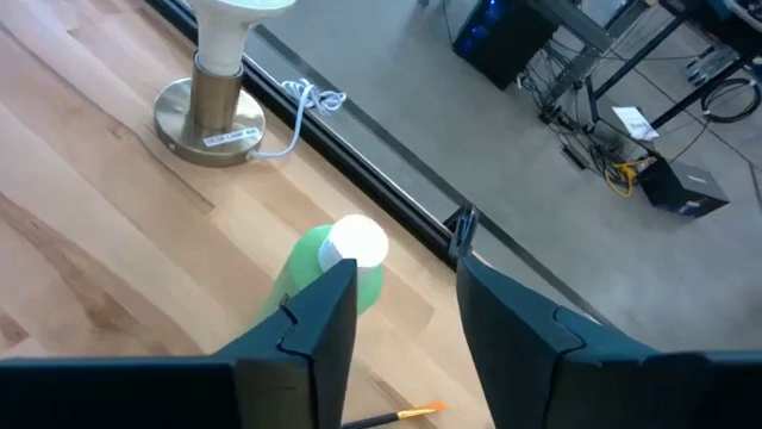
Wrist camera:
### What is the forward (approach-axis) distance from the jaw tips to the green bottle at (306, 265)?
It's 68 millimeters.

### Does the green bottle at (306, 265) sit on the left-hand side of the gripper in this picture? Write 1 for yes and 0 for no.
1

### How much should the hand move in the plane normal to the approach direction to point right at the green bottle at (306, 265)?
It's 45 millimeters to the left and 33 millimeters down in the gripper's frame.

